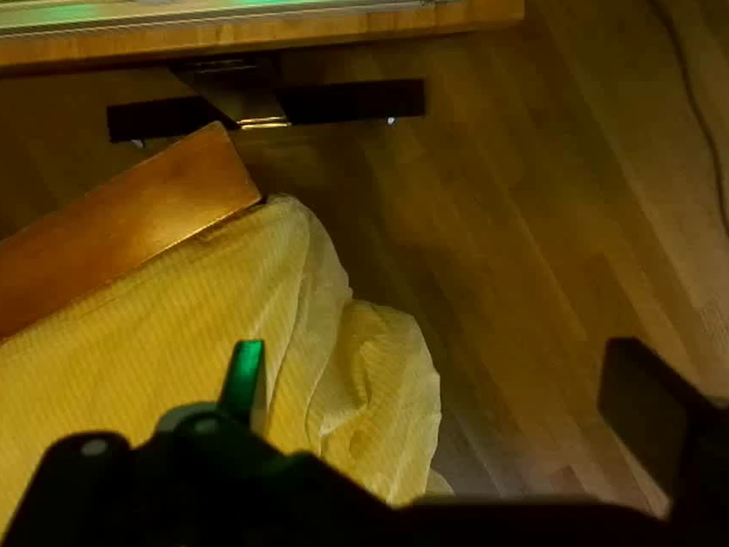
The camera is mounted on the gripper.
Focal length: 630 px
[request] Check if the spot at x=488, y=323 is closer to camera than the spot at x=84, y=215.
a. Yes b. No
[reply] b.
[request] How much deeper does the spot at x=609, y=89 sit in the image than the spot at x=40, y=357?
a. 29.7 centimetres b. 78.2 centimetres c. 48.2 centimetres d. 18.3 centimetres
[reply] b.
[request] Checking: how far is the spot at x=141, y=461 from my camera right now?
a. 10.9 centimetres b. 18.4 centimetres
[reply] a.
